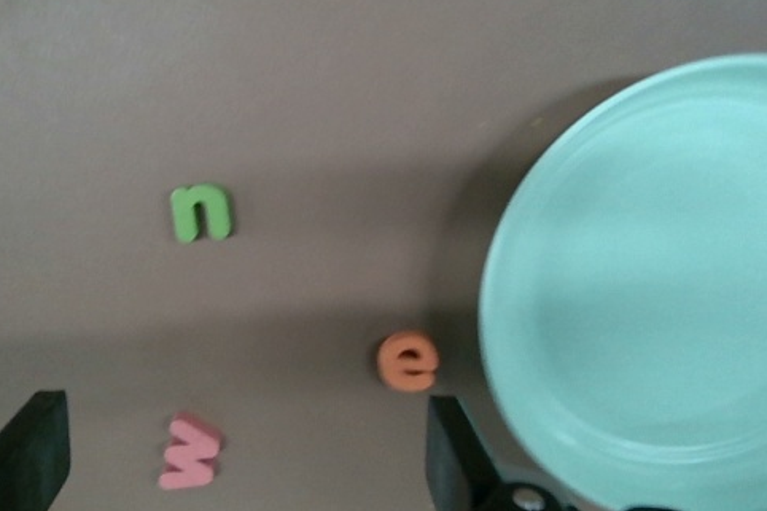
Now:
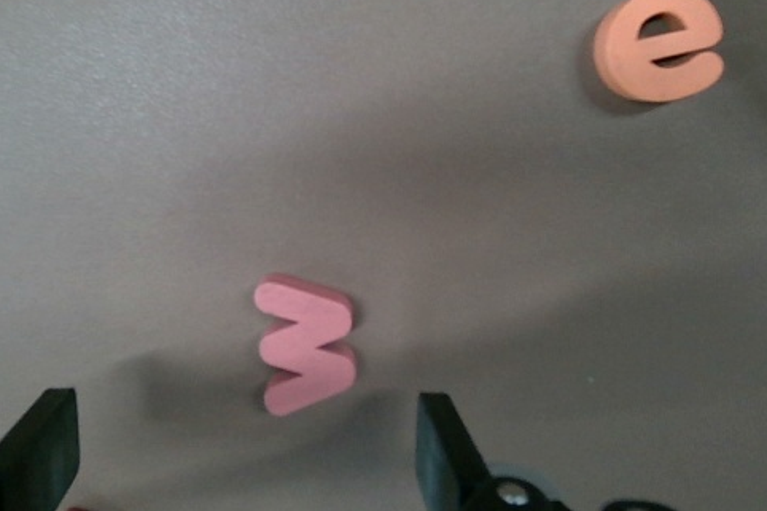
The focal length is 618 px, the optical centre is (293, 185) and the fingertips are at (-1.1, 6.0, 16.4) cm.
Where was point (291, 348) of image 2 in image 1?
[182, 456]
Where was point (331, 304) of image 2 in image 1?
[210, 438]
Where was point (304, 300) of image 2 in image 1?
[197, 433]
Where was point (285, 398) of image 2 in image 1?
[170, 481]
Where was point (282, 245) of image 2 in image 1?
[193, 399]
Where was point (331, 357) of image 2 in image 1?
[202, 466]
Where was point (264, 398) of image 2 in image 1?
[159, 479]
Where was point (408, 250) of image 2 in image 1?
[259, 419]
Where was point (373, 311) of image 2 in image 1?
[231, 445]
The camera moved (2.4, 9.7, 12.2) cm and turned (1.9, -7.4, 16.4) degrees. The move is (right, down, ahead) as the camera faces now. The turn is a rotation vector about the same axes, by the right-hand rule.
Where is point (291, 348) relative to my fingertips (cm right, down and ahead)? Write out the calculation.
Match in image 1: (182, 456)
Lens distortion: small
Corrected for the turn = (182, 456) rotated by (-1.9, 7.4, -16.4) degrees = (345, 488)
Shift in y = 488 - 348 = 140 px
Pixels from centre = 488 - 185 = 303 px
Depth = (focal length × move down - pixels from centre × move ahead) / shift = (618 × 9.7 - 303 × 12.2) / 140 = (5994.6 - 3696.6) / 140 = 2298 / 140 = 16.4 cm
Right of the camera = (x - centre x) × depth / focal length = (291 - 293) × 16.4 / 618 = -0.1 cm
Down from the camera = (y - centre y) × depth / focal length = (348 - 185) × 16.4 / 618 = 4.3 cm
Offset = (right, down, depth) - fingertips = (-0.1, 4.3, 16.4) - (-1.1, 6.0, 16.4) = (1.0, -1.7, 0.0) cm
Between the fingers? maybe
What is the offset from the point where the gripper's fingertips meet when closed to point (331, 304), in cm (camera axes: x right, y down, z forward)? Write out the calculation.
Match in image 1: (210, 438)
Lens distortion: small
Corrected for the turn = (210, 438) rotated by (-1.9, 7.4, -16.4) degrees = (367, 464)
Shift in y = 464 - 304 = 160 px
Pixels from centre = 464 - 185 = 279 px
Depth = (focal length × move down - pixels from centre × move ahead) / shift = (618 × 9.7 - 279 × 12.2) / 160 = (5994.6 - 3403.8) / 160 = 2590.8 / 160 = 16.2 cm
Right of the camera = (x - centre x) × depth / focal length = (331 - 293) × 16.2 / 618 = 1.0 cm
Down from the camera = (y - centre y) × depth / focal length = (304 - 185) × 16.2 / 618 = 3.1 cm
Offset = (right, down, depth) - fingertips = (1.0, 3.1, 16.2) - (-1.1, 6.0, 16.4) = (2.1, -2.9, -0.2) cm
Between the fingers? no
